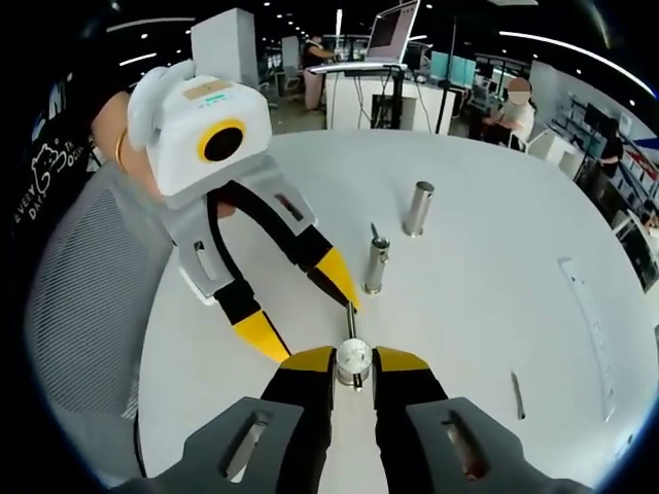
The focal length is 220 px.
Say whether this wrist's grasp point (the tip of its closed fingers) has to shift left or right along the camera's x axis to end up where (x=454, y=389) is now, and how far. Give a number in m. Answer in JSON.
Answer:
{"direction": "right", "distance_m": 0.089}

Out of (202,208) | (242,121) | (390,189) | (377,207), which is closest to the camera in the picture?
(242,121)

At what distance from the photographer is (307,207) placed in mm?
152

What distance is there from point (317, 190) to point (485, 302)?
26.0 cm

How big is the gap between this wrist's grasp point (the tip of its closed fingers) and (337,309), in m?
0.066

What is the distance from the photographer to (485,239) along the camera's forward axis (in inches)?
9.69

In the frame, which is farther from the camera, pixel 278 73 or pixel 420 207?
pixel 278 73

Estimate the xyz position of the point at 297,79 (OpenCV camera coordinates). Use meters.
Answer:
(-0.932, -3.422, 3.299)

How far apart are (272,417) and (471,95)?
4709mm

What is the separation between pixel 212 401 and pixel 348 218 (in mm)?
248

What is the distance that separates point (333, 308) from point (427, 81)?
2.434 m

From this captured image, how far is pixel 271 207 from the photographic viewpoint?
0.139 m

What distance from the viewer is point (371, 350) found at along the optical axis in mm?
109

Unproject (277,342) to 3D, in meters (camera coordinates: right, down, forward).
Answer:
(-0.039, 0.055, 0.118)

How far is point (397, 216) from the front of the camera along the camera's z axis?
0.883 feet

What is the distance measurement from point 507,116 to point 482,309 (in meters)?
2.302

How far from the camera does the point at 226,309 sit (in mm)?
110

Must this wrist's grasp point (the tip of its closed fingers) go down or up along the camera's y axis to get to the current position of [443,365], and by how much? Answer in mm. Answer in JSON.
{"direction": "down", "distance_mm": 36}

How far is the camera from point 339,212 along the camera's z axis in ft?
0.897

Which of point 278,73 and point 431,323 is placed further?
point 278,73

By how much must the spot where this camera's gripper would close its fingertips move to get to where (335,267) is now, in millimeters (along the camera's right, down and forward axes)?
(-10, -51, 23)

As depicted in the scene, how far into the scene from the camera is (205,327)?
171 millimetres

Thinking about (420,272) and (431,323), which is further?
(420,272)

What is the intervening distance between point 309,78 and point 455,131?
2.365 metres

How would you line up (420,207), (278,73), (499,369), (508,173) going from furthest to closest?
(278,73), (508,173), (420,207), (499,369)

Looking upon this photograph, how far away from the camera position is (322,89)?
2.837 m

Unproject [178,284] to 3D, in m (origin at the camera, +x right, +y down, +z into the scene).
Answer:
(-0.193, 0.040, 0.200)
